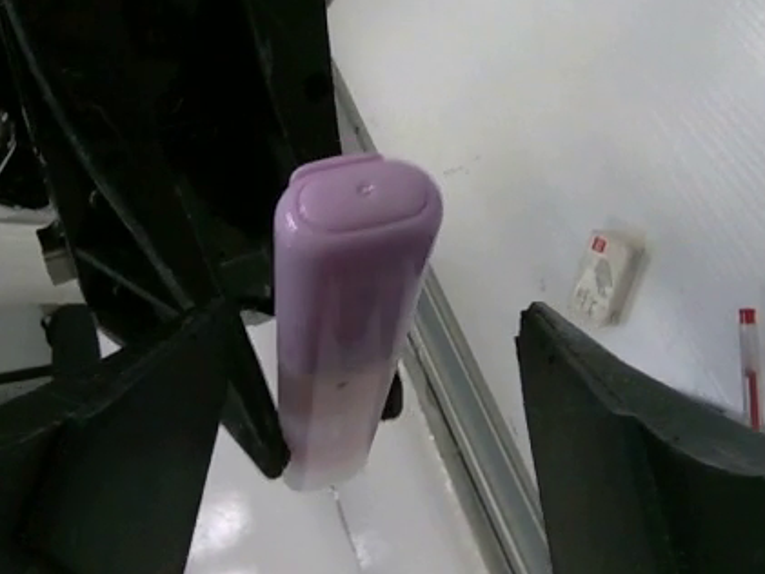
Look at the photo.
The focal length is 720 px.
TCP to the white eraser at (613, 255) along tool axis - 190 mm
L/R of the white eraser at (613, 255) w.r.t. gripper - right
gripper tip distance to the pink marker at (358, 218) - 58 mm
